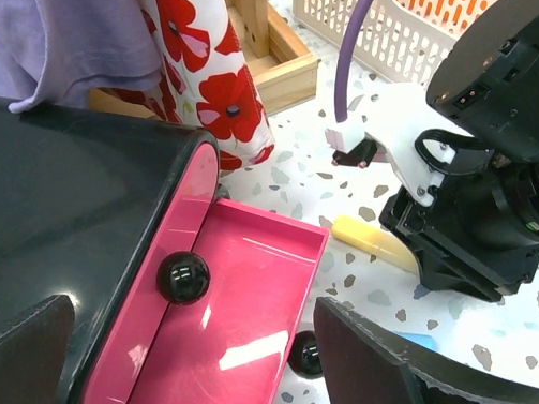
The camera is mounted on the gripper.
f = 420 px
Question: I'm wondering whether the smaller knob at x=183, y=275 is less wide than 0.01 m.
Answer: Nope.

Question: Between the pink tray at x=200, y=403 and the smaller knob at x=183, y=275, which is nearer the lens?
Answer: smaller knob

